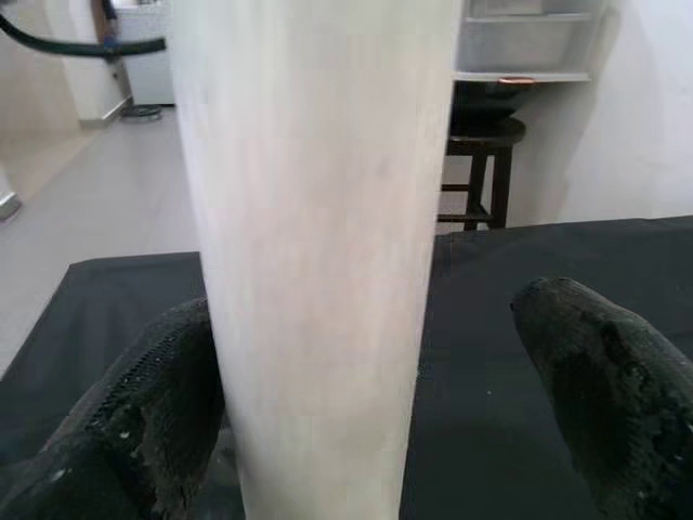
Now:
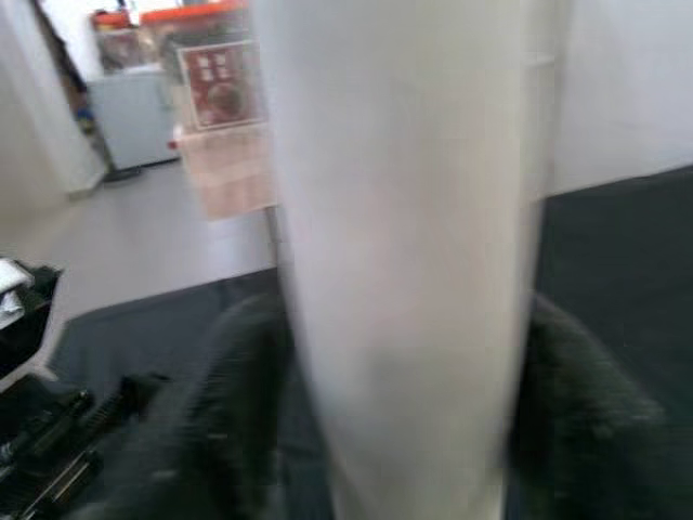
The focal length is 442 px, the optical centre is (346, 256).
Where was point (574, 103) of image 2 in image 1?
[602, 131]
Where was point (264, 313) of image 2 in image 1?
on the gripper
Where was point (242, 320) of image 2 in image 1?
on the gripper
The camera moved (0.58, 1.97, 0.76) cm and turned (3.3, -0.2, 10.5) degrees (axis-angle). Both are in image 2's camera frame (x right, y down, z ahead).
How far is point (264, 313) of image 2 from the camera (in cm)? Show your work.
Match in image 1: it moves with the camera, so can't triangulate
Depth by eye ~ 7.5 cm
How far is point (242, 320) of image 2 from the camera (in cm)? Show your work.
Match in image 1: it moves with the camera, so can't triangulate
Depth by eye ~ 7.3 cm
